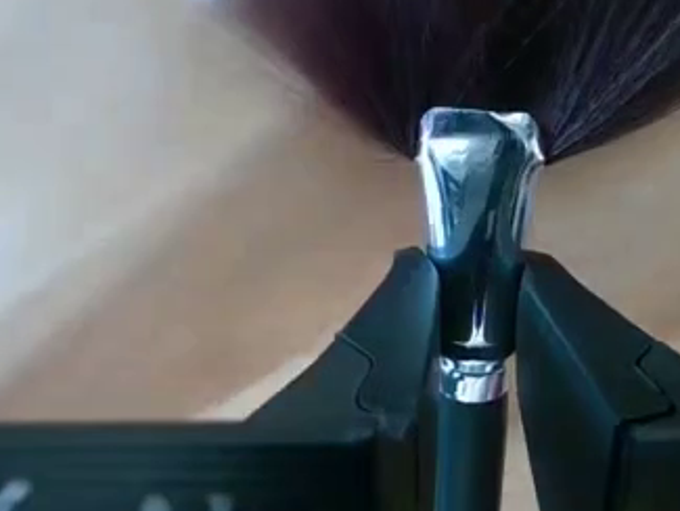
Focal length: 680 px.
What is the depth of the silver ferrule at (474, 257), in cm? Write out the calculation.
Physical span: about 3.5 cm
Edges: (469, 360), (482, 111)
Apparent span = sqrt((482 - 469)^2 + (360 - 111)^2) = 249 px
Distance from the camera = focal length * physical span / apparent span = 680 * 3.5 / 249 = 9.6 cm
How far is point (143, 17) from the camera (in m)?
0.12
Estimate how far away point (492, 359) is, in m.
0.10
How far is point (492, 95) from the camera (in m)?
0.10
